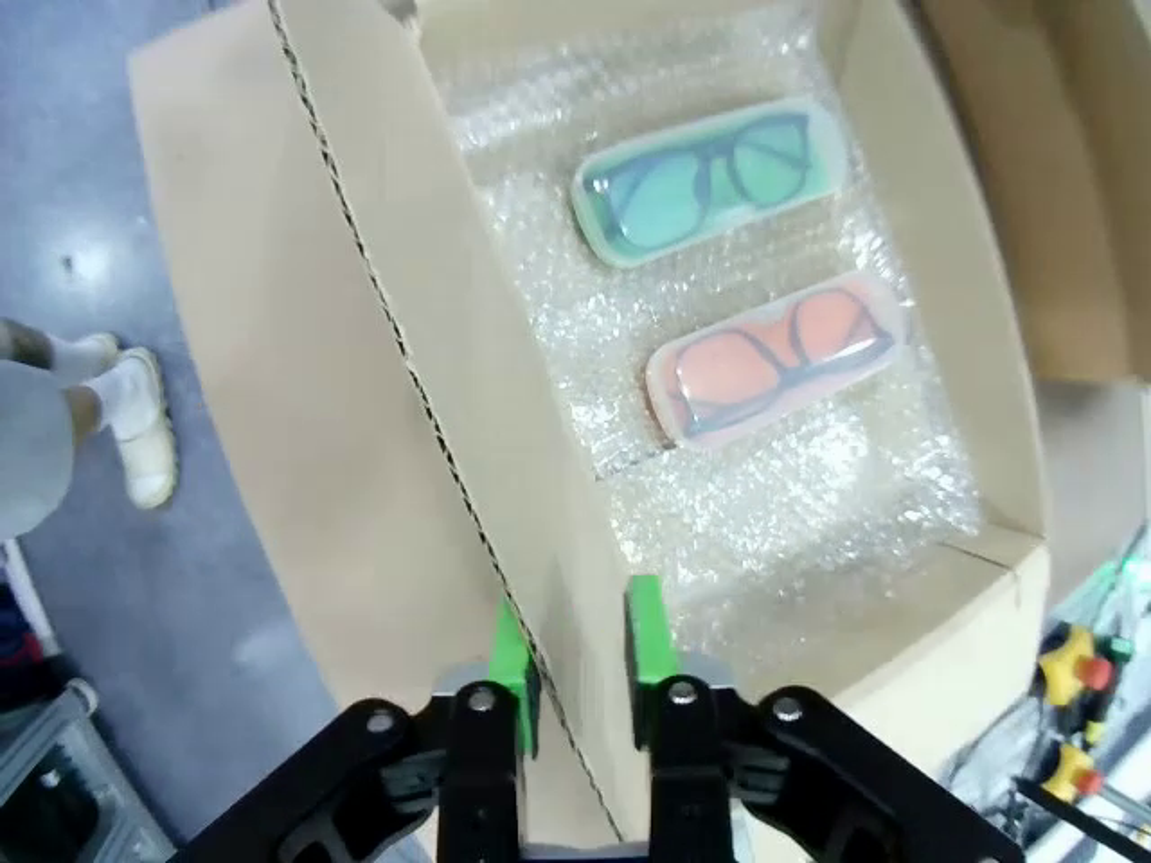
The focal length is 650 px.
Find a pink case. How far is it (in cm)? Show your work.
Pixel: (779, 360)
Edges: (755, 308), (796, 408)
Apparent span = √((796 − 755)² + (408 − 308)²) = 108 px
True span ≈ 6.2 cm
Distance from the camera = focal length × true span / apparent span = 650 × 6.2 / 108 = 37.3 cm
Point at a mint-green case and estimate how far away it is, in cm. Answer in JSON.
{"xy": [709, 178], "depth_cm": 32.6}
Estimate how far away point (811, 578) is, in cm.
38.1
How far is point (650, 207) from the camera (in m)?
0.322
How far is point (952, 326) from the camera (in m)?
0.351
